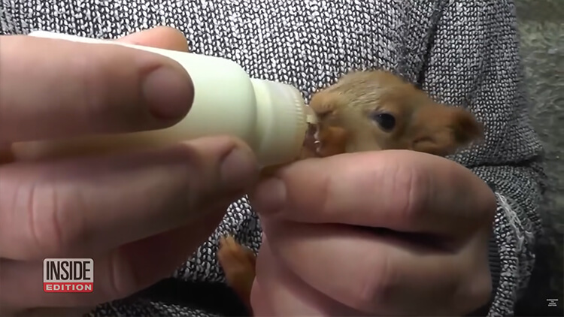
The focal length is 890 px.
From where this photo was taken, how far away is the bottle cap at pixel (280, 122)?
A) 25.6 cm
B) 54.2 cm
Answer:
A) 25.6 cm
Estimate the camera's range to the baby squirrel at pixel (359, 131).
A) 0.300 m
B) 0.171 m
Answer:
A) 0.300 m
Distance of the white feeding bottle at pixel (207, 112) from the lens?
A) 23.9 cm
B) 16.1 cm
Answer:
A) 23.9 cm
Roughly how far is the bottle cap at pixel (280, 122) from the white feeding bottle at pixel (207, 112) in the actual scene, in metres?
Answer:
0.026 m
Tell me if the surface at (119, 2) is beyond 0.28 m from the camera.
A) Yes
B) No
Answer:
A) Yes
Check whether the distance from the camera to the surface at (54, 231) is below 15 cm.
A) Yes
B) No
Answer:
B) No
